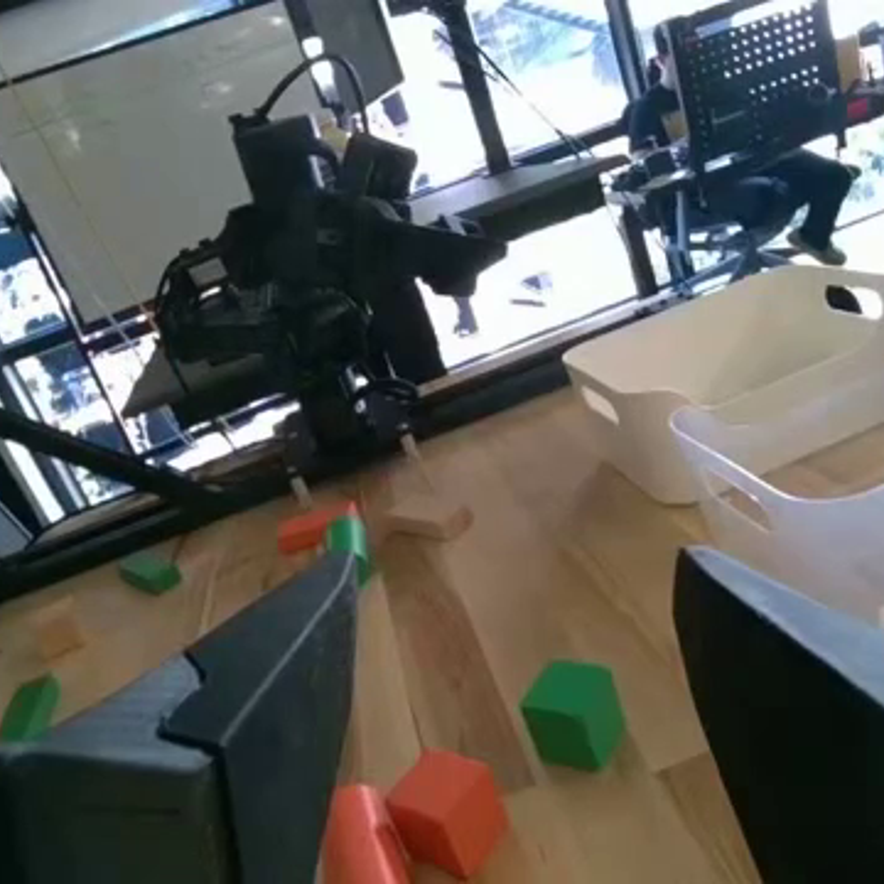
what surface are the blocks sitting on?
A wooden tabletop.
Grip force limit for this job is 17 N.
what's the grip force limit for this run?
The grip force limit is 17 N.
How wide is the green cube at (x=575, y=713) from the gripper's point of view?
about 4.0 centimeters
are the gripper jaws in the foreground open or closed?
The jaws are open, with a wide gap between them.
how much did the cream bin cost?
Can't tell from the photo.
